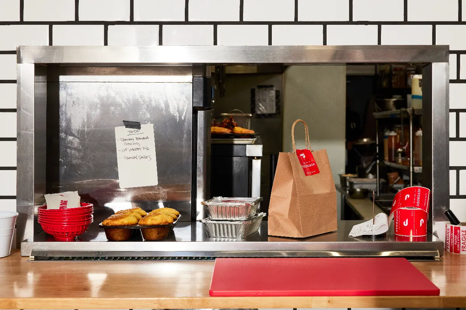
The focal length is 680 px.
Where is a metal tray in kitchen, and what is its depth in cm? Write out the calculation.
Position in the image: (233, 227)
Endpoints: (205, 230), (260, 224)
Size in the image = √((260 − 205)² + (230 − 224)²) = 55 px
Physical size ≈ 16.4 cm
Depth = focal length × physical size ÷ size in the image = 680 × 16.4 ÷ 55 = 202.8 cm
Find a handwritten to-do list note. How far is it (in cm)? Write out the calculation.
Position in the image: (136, 156)
Endpoints: (134, 128), (138, 186)
Size in the image = √((138 − 134)² + (186 − 128)²) = 58 px
Physical size ≈ 19.6 cm
Depth = focal length × physical size ÷ size in the image = 680 × 19.6 ÷ 58 = 229.8 cm
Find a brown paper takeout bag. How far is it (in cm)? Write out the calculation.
Position in the image: (302, 195)
Endpoints: (300, 236), (303, 121)
Size in the image = √((303 − 300)² + (236 − 121)²) = 115 px
Physical size ≈ 34.6 cm
Depth = focal length × physical size ÷ size in the image = 680 × 34.6 ÷ 115 = 204.6 cm
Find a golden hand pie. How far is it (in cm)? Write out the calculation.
Position in the image: (156, 219)
Endpoints: (139, 220), (173, 219)
Size in the image = √((173 − 139)² + (220 − 219)²) = 34 px
Physical size ≈ 9.9 cm
Depth = focal length × physical size ÷ size in the image = 680 × 9.9 ÷ 34 = 198.0 cm
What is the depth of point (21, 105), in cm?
208.4
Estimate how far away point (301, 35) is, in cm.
211.3
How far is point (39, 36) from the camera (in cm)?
211.9
